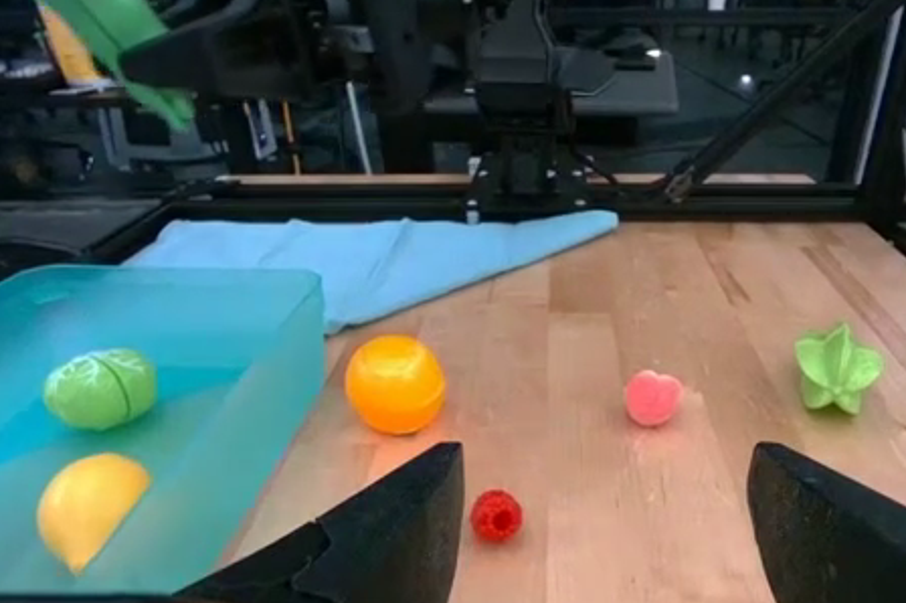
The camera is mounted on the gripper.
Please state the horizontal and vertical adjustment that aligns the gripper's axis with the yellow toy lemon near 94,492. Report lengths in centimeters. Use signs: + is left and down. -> (+20.2, +8.9)
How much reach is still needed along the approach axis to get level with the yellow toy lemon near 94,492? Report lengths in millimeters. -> 138
